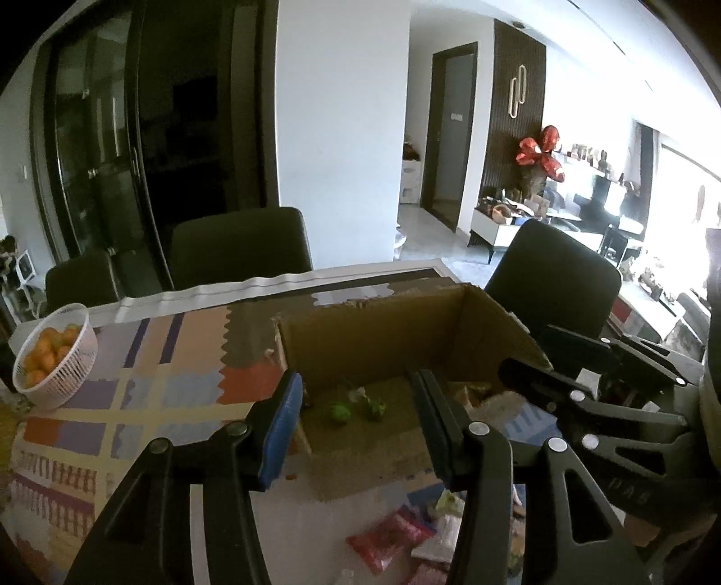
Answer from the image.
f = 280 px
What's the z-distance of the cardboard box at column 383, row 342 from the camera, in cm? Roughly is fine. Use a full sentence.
The distance between the lens and the cardboard box at column 383, row 342 is 32 centimeters.
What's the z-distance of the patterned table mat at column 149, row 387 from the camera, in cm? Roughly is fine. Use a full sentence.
The distance between the lens and the patterned table mat at column 149, row 387 is 34 centimeters.
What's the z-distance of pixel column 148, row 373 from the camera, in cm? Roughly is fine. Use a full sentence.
The distance between the lens and pixel column 148, row 373 is 36 centimeters.
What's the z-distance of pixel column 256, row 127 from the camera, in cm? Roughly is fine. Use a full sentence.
The distance between the lens and pixel column 256, row 127 is 104 centimeters.
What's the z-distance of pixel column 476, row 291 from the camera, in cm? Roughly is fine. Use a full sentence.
The distance between the lens and pixel column 476, row 291 is 31 centimeters.
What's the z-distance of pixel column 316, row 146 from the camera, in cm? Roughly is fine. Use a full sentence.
The distance between the lens and pixel column 316, row 146 is 110 centimeters.
